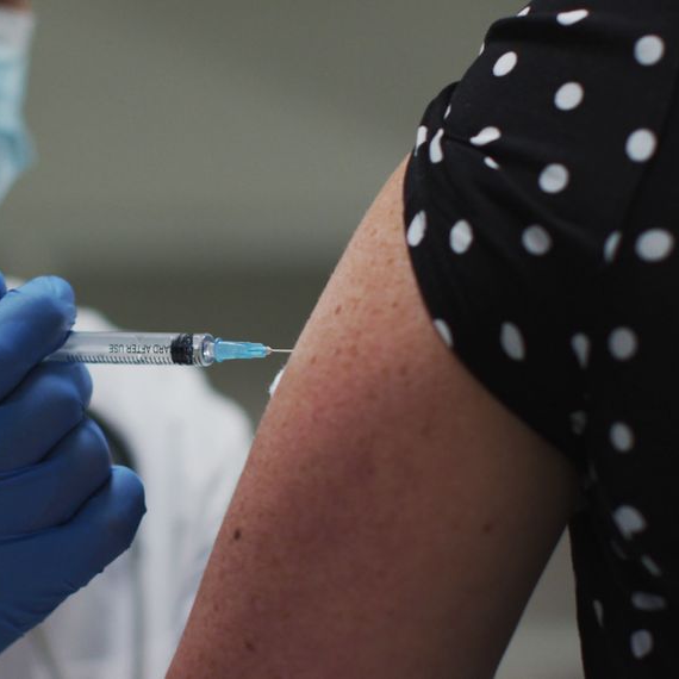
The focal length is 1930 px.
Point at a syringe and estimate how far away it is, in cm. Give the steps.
Pixel: (156, 348)
Endpoints: (53, 353), (290, 350)
Apparent size = √((290 − 53)² + (353 − 350)²) = 237 px
Actual size ≈ 6.8 cm
Depth = focal length × actual size ÷ apparent size = 1930 × 6.8 ÷ 237 = 55.4 cm
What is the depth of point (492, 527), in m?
0.464
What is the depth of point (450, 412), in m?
0.458
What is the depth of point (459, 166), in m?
0.460
